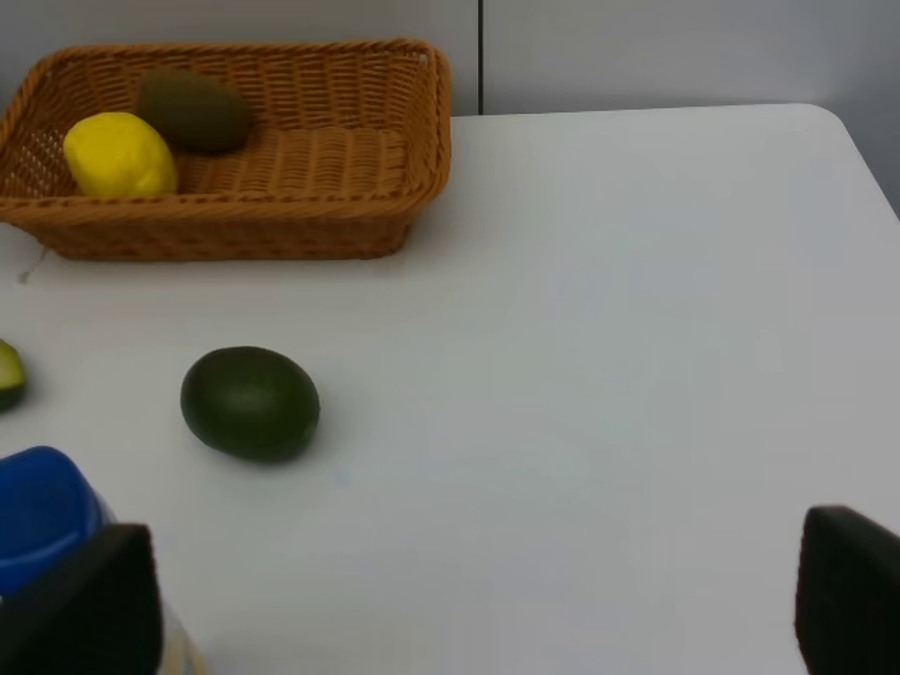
(1) What is the distance between the camera and the bottle cap located at column 42, row 513? (Unit: metres) No need to be exact.
Solution: 0.25 metres
(2) Which one is farther, camera-wise: the green fruit located at column 252, row 405 or the orange-tan basket located at column 423, row 128?
Solution: The orange-tan basket
(3) The green fruit located at column 252, row 405 width? (Unit: metres) No need to be exact.
Solution: 0.07 metres
